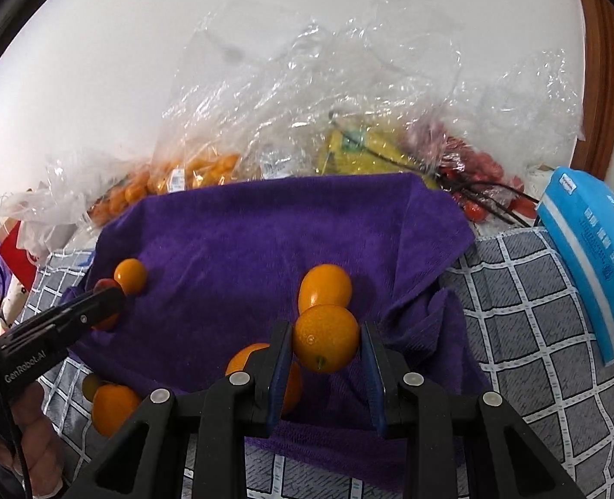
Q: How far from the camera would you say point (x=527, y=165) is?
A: It's about 0.236 metres away.
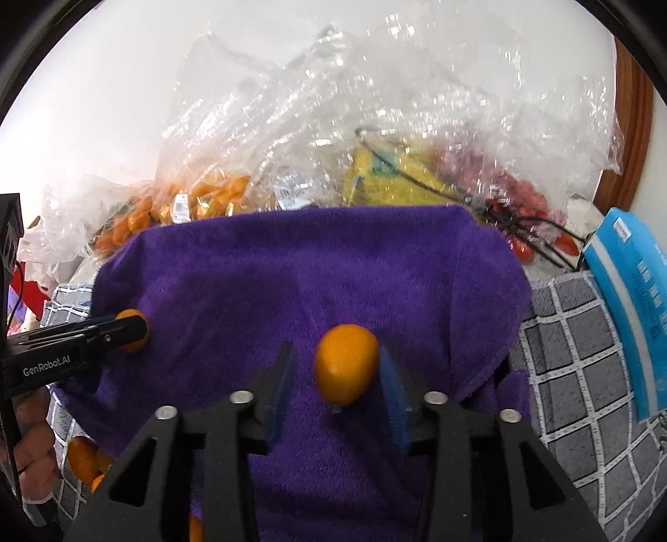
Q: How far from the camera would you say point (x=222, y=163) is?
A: It's about 0.250 metres away.
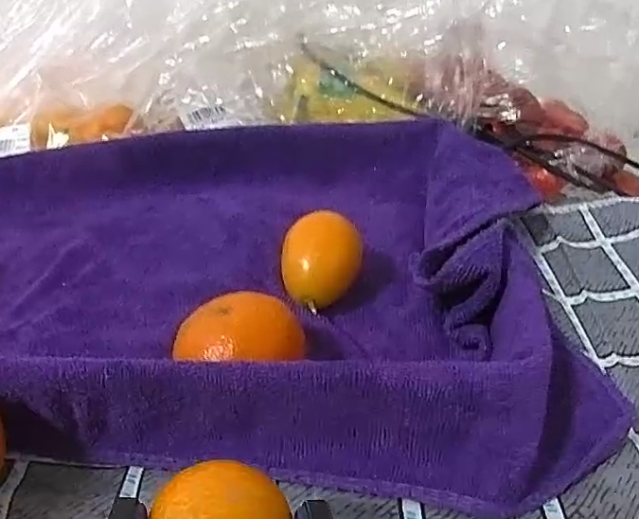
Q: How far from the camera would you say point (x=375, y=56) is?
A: It's about 0.345 metres away.
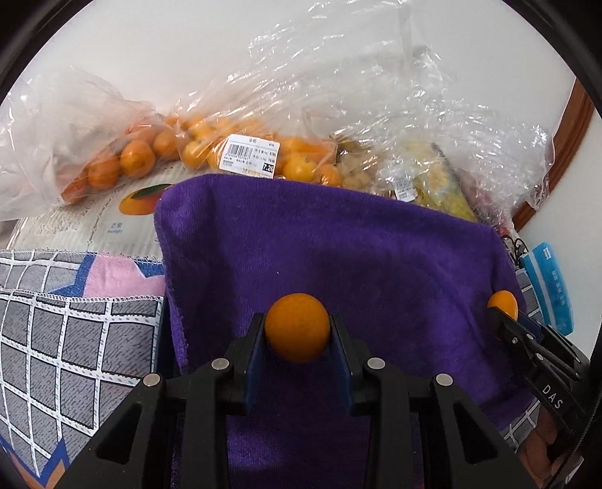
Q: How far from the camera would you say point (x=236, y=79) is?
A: It's about 0.159 metres away.
